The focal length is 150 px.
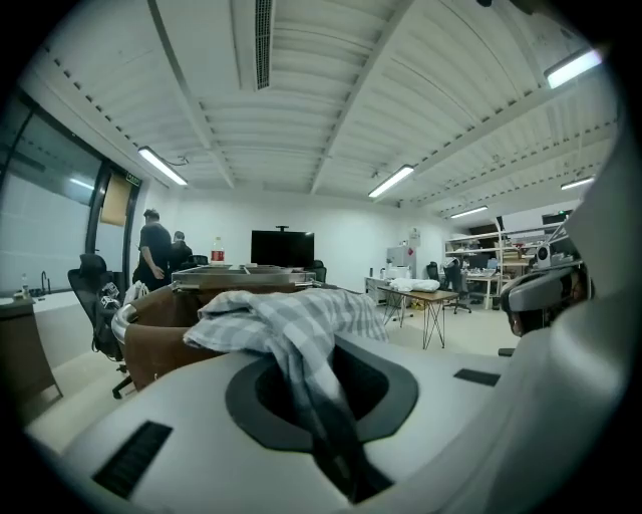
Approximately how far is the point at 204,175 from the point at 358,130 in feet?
10.385

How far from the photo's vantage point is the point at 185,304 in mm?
319

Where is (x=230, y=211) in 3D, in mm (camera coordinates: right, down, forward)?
(-1997, -970, 3039)

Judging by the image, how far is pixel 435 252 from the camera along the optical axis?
14.158ft

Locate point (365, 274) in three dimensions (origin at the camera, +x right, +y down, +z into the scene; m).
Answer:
(1.166, 0.507, 3.718)

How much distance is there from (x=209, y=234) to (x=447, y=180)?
18.124ft

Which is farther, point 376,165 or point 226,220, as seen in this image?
point 226,220

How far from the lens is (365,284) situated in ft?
12.191

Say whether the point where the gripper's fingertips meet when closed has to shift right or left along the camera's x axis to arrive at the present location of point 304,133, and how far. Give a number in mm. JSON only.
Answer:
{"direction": "left", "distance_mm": 226}

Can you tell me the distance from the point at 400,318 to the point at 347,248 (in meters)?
1.945

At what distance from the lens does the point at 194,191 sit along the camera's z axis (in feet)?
9.177

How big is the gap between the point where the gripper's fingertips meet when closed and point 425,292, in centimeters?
221.2

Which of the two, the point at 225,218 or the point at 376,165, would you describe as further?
the point at 225,218

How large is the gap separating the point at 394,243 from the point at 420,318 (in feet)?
6.895

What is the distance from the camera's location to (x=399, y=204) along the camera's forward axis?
4118mm

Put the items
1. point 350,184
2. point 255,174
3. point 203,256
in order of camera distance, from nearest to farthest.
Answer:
1. point 203,256
2. point 255,174
3. point 350,184

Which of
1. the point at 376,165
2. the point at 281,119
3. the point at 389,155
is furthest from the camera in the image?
the point at 376,165

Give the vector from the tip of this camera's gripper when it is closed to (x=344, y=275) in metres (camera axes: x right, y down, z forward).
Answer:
(0.595, 0.453, 3.478)

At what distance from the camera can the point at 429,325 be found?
2.143 meters

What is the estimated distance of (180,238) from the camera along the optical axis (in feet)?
6.621

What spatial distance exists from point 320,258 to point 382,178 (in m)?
2.280

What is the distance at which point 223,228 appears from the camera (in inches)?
117.79

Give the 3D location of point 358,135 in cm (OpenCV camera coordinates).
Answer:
(57.1, -174.9, 183.9)

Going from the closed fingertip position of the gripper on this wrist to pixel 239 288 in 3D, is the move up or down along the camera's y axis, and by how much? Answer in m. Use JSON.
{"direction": "down", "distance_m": 0.043}

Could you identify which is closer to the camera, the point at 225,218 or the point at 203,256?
the point at 203,256

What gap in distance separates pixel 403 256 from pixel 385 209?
1.448 metres

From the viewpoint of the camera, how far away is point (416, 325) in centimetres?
231.1
